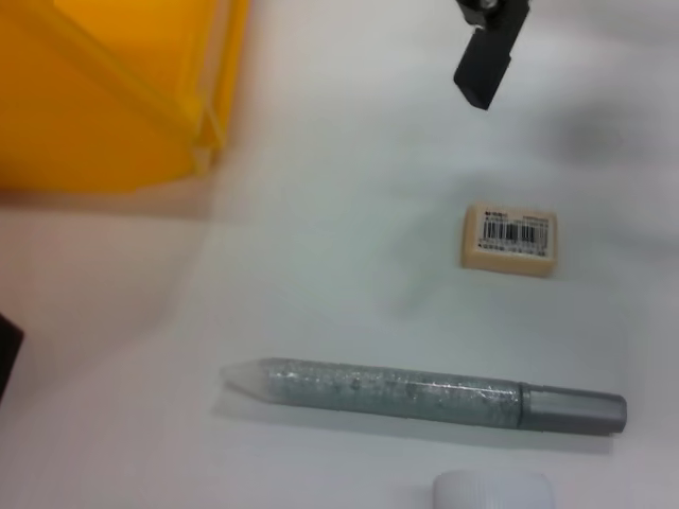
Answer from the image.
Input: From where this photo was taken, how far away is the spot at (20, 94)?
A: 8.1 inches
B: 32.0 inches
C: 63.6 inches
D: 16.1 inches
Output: A
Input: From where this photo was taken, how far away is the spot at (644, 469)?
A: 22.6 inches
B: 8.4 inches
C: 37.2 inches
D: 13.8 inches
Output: B
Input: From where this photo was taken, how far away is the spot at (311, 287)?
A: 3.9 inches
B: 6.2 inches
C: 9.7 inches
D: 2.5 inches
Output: C
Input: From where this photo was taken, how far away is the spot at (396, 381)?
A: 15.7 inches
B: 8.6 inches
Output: B
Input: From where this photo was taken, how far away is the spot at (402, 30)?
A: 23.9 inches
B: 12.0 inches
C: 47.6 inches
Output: B
